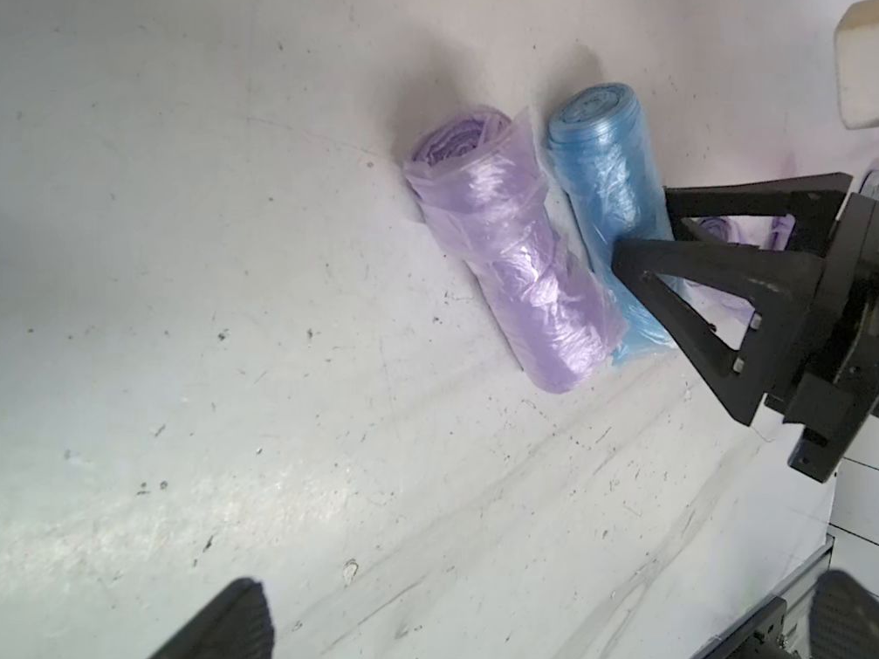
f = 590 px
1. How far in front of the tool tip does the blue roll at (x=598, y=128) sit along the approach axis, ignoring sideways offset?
The blue roll at (x=598, y=128): 15.3 centimetres.
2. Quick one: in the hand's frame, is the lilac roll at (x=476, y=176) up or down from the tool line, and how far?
It's 3.2 centimetres up in the gripper's frame.
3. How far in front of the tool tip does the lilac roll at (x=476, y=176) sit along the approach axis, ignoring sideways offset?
The lilac roll at (x=476, y=176): 10.0 centimetres.
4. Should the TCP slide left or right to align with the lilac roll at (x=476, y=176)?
Left.
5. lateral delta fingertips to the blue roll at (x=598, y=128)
It comes to 2.8 centimetres right.
